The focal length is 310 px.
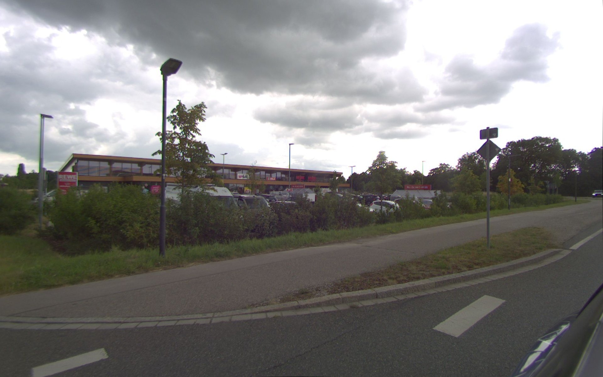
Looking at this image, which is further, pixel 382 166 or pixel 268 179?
pixel 268 179

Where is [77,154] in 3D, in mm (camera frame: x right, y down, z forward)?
(-40813, -5372, 57703)

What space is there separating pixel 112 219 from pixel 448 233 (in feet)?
36.4

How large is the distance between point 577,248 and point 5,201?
23.5 m

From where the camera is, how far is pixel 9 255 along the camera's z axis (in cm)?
751

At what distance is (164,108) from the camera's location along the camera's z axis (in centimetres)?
657

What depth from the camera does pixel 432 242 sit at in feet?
30.4

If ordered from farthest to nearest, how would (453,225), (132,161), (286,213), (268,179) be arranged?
(268,179) → (132,161) → (286,213) → (453,225)

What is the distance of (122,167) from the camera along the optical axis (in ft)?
213

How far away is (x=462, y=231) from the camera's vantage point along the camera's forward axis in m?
11.7

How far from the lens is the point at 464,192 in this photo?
25.4 m

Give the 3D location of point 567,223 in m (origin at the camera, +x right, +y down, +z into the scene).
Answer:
(11.76, 1.61, 13.60)

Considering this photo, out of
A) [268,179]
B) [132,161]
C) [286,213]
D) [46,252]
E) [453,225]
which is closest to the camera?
[46,252]

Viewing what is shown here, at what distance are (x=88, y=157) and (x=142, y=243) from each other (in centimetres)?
6187

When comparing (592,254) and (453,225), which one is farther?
(453,225)

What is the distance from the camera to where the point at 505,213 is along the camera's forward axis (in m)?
19.7

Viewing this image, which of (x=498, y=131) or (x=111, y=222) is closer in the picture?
(x=498, y=131)

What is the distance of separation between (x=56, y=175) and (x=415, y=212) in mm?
30283

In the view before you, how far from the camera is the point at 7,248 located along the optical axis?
8959 mm

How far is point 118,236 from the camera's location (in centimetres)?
998

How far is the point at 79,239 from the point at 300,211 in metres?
8.47

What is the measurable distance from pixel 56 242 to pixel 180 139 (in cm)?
625

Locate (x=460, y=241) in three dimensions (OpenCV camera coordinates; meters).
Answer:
(4.84, 1.62, 9.28)
